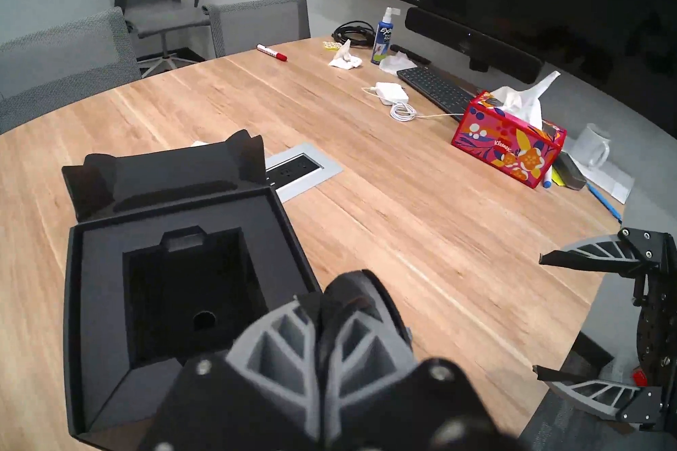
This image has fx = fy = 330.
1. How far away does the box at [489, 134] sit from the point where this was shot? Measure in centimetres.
74 cm
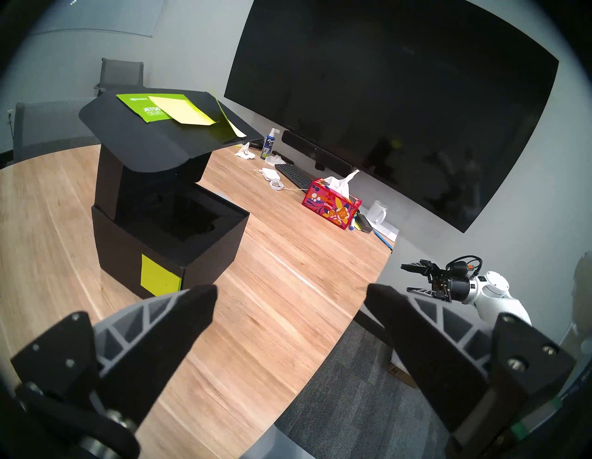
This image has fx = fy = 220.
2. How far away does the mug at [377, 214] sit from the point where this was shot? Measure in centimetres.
115 cm
